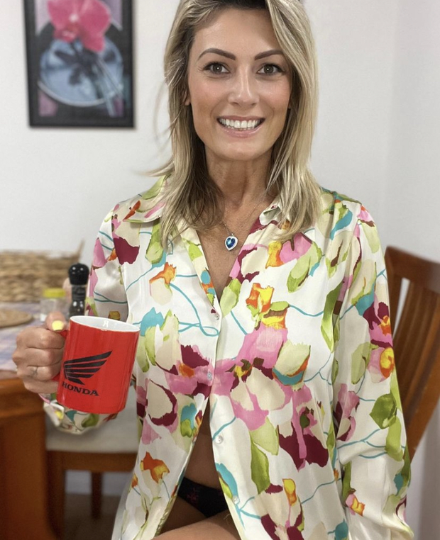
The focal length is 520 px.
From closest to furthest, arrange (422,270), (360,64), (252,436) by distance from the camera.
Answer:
(252,436) → (422,270) → (360,64)

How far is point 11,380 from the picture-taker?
1.13 meters

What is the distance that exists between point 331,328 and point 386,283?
0.38ft

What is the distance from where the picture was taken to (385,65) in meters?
1.70

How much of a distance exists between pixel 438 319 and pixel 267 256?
0.46m

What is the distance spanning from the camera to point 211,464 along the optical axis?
2.97ft

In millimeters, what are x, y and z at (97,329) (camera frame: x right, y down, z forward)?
(-156, 77, 666)

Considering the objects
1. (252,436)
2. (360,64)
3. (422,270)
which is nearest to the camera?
(252,436)

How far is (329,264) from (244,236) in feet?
0.57

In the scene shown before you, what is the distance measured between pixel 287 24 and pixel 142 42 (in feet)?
3.57

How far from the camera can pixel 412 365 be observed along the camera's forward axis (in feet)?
3.85

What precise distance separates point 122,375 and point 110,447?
75cm

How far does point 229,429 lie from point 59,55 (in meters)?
1.52

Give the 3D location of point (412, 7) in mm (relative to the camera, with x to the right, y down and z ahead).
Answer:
(560, -764, 1518)

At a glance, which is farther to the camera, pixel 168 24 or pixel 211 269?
pixel 168 24

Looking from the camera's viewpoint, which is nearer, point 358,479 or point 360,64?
point 358,479

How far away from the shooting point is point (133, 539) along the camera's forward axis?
2.93 ft

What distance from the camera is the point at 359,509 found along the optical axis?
833 mm

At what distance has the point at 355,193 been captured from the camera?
1.80 metres

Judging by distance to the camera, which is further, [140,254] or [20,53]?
[20,53]

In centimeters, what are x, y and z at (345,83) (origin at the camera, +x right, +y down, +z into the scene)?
(42, -62, 172)

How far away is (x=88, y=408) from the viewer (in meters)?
0.69

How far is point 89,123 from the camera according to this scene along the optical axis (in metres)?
1.86
